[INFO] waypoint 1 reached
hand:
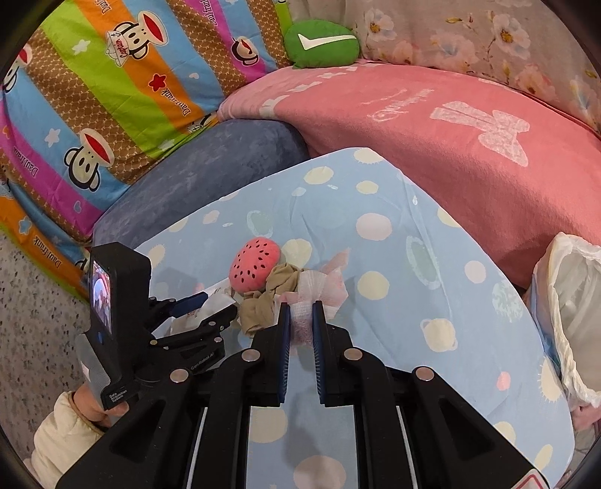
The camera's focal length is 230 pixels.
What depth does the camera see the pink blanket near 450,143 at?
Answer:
299 mm
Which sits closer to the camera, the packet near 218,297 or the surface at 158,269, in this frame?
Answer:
the packet near 218,297
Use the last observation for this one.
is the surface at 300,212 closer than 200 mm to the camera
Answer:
no
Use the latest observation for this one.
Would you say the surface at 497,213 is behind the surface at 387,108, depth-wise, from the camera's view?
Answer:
no
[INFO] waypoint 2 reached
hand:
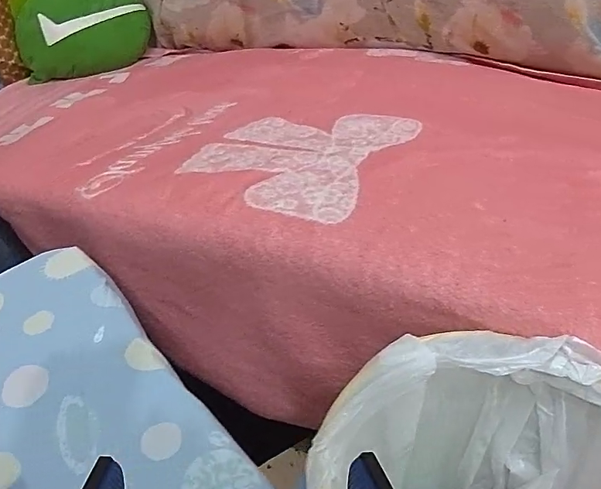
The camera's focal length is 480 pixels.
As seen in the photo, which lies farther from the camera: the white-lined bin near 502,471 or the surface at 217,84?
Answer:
the surface at 217,84
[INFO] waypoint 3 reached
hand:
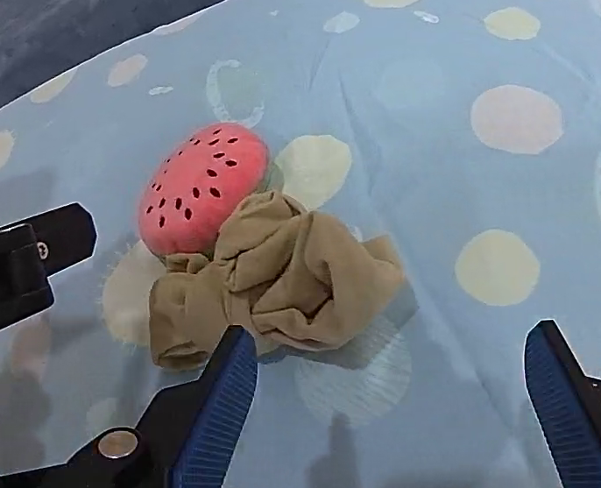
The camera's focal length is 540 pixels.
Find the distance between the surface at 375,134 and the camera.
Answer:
266 mm
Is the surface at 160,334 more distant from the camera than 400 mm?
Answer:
no
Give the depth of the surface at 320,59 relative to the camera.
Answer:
310 mm
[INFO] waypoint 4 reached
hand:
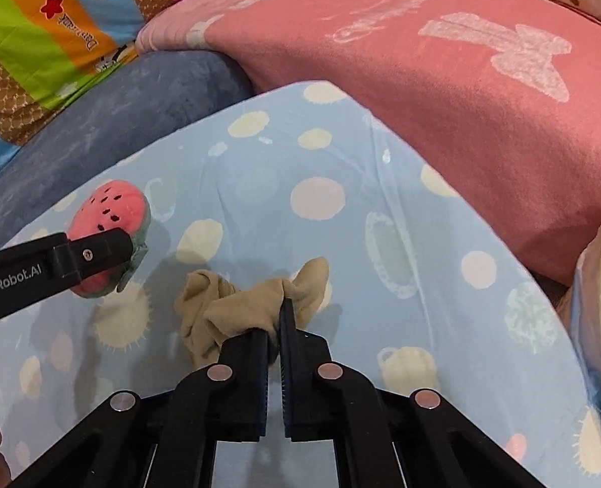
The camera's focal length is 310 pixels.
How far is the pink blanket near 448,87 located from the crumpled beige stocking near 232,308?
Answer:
319 mm
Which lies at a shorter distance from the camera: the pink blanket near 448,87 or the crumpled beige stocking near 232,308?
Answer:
the crumpled beige stocking
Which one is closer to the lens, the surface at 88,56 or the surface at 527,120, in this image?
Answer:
the surface at 527,120
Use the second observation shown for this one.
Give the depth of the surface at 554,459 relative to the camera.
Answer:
325 mm
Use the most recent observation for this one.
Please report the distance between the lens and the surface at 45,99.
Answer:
564 mm
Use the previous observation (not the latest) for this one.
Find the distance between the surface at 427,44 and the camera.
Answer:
293 mm
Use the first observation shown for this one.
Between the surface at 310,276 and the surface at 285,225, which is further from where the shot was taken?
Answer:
the surface at 285,225
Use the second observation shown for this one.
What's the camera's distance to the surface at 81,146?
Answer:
644 mm
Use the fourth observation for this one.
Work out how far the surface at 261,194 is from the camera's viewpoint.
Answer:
274 mm
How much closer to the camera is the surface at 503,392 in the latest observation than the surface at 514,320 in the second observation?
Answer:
179 mm
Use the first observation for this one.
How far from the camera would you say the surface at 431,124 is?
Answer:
327 mm
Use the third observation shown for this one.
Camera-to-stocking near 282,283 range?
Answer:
195 mm
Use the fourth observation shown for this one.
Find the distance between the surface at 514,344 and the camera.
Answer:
164 mm
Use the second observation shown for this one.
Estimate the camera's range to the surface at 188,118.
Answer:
686 mm
